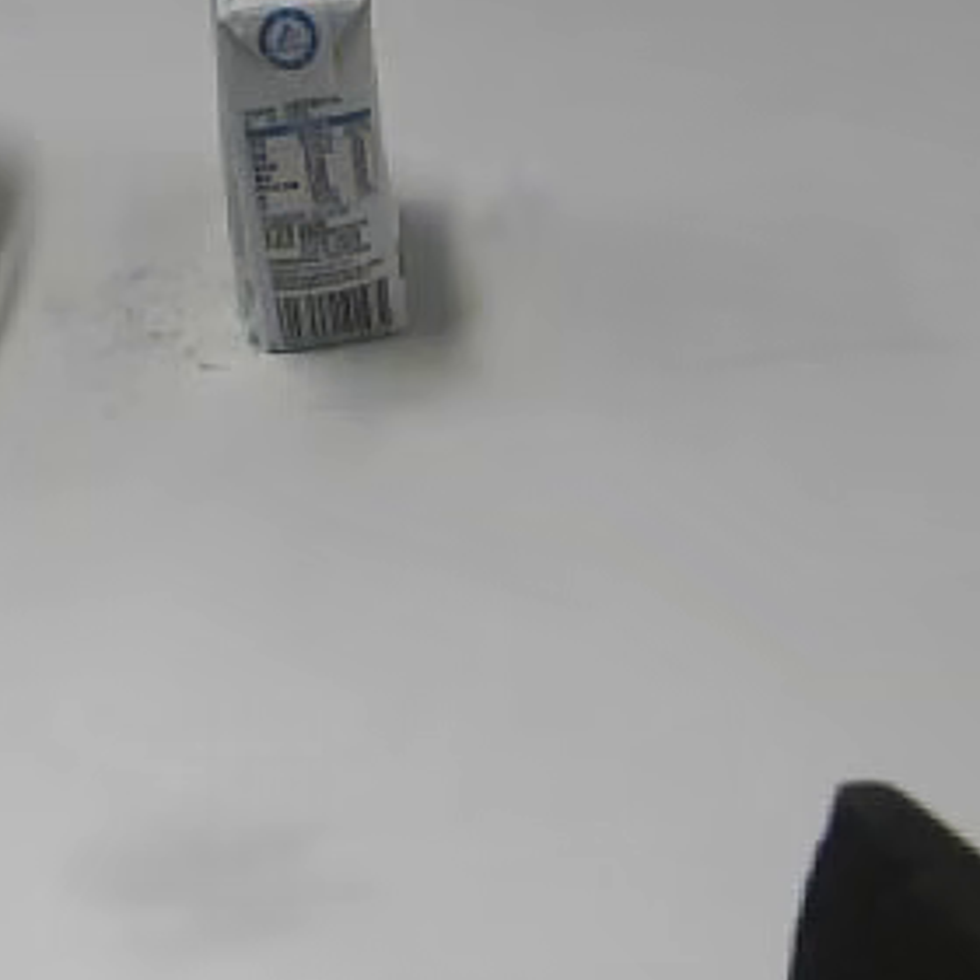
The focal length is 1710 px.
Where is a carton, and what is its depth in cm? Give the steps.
Position in the image: (302, 110)
Opposite edges: (218, 116), (378, 98)
Apparent size = √((378 − 218)² + (116 − 98)²) = 161 px
Physical size ≈ 3.9 cm
Distance from the camera = focal length × physical size ÷ apparent size = 1710 × 3.9 ÷ 161 = 41.4 cm
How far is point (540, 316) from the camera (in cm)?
47.3
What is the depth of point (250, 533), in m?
0.429
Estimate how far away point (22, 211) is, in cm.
51.8
